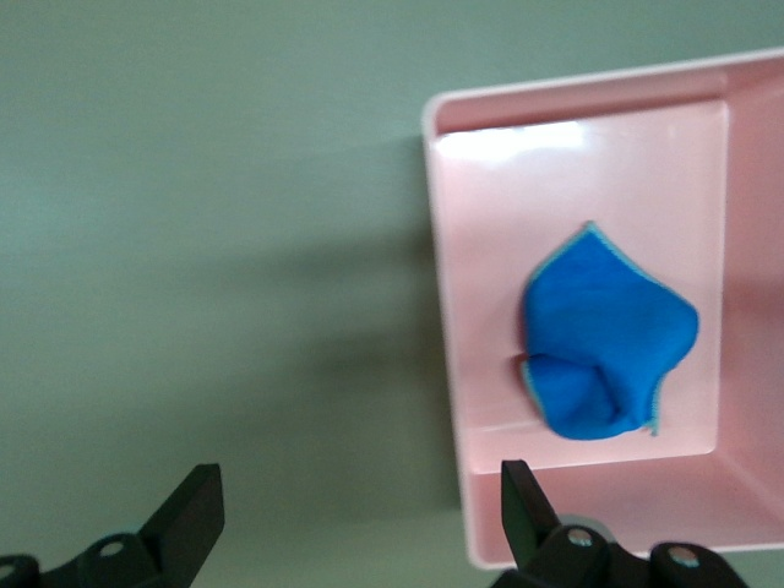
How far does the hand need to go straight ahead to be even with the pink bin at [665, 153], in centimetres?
22 centimetres
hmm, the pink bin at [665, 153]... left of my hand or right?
Right
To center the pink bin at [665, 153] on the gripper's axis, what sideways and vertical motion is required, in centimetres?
Right by 22 centimetres, up by 15 centimetres
